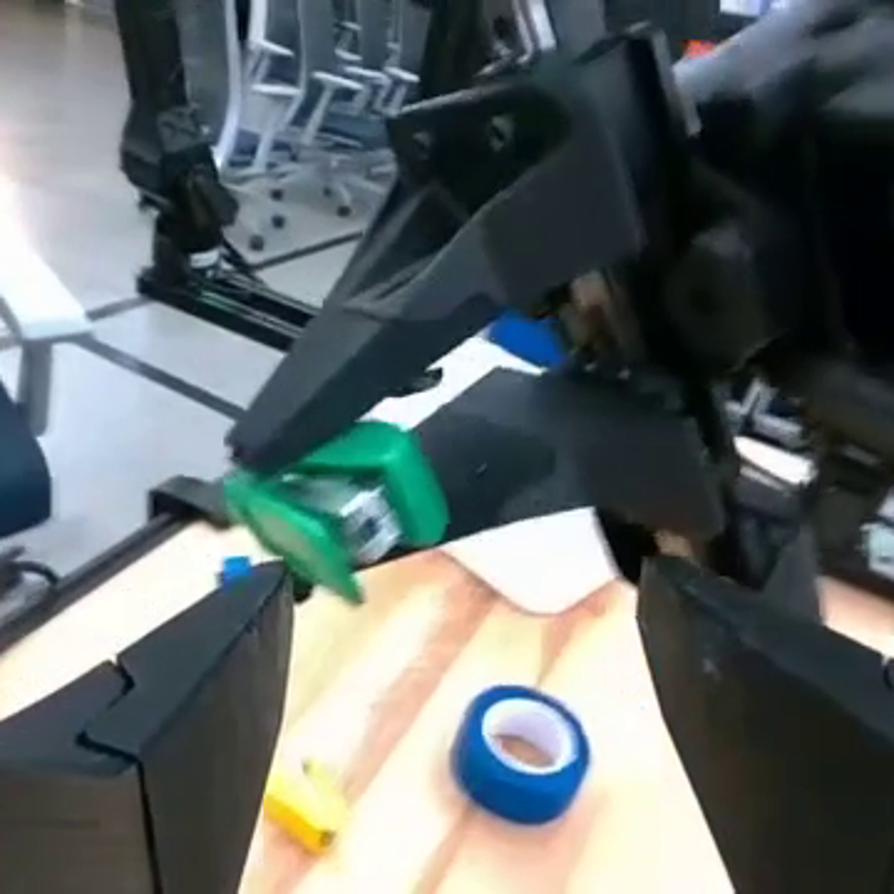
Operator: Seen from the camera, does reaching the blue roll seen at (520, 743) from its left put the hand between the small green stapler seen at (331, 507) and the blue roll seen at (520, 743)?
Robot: yes
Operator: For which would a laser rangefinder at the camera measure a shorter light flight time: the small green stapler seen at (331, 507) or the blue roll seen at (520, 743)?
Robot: the small green stapler
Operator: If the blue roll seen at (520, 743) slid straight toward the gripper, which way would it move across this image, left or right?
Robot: left
